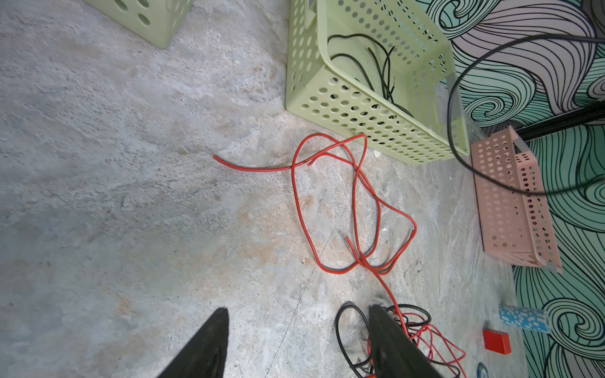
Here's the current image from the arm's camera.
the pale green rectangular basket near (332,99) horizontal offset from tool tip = Right 0.04 m
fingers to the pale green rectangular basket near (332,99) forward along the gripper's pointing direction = 0.18 m
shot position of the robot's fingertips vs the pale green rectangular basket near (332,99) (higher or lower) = Lower
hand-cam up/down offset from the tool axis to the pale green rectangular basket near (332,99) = Up 0.07 m
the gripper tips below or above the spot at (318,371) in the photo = Above
